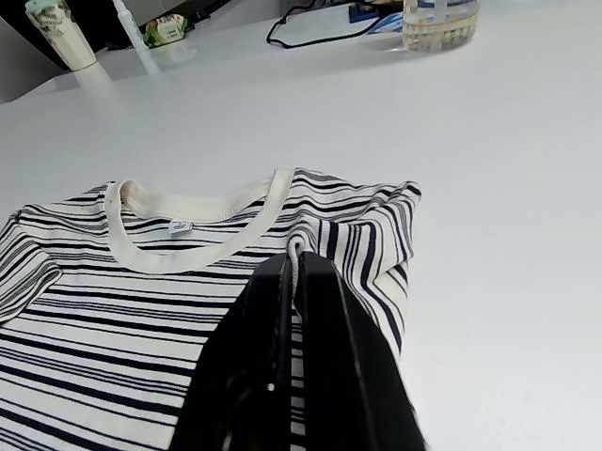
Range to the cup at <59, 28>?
68.5 centimetres.
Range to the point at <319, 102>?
32.8 centimetres.
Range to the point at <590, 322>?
13.0 centimetres.
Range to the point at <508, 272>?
15.4 centimetres.
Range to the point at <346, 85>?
34.5 centimetres.
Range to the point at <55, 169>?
36.6 centimetres.
